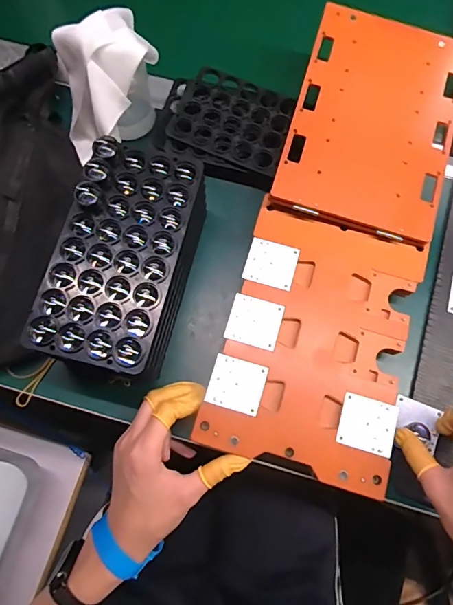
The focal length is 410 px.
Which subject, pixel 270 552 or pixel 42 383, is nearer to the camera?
pixel 42 383

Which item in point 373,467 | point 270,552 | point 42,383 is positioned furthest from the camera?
point 270,552

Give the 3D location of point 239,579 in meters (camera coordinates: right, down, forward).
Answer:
(0.015, 0.303, 0.452)

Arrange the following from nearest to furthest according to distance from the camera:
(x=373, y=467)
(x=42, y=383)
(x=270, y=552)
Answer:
(x=373, y=467) → (x=42, y=383) → (x=270, y=552)

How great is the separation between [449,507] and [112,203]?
36.1cm

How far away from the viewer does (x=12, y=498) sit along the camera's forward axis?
48.5 centimetres

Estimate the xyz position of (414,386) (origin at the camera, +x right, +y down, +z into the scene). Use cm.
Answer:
(18.3, 8.2, 40.3)

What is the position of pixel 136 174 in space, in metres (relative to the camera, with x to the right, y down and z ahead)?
(-0.081, -0.114, 0.369)

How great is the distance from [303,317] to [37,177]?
318 millimetres

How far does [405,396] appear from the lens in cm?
40.1

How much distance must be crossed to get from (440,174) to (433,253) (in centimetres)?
7.9

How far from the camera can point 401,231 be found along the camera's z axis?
39.6cm

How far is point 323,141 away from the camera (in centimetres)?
40.9

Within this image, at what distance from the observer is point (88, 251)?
34.9cm

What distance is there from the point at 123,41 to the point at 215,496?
19.24 inches

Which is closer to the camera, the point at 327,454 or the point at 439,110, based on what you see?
the point at 327,454

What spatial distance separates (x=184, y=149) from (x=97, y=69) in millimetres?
111

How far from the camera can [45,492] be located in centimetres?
53.4

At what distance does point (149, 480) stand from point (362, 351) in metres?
0.22

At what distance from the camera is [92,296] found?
33.5 cm

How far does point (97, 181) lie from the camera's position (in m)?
0.35

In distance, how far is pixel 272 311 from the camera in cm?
39.0

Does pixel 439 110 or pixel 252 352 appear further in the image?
pixel 439 110
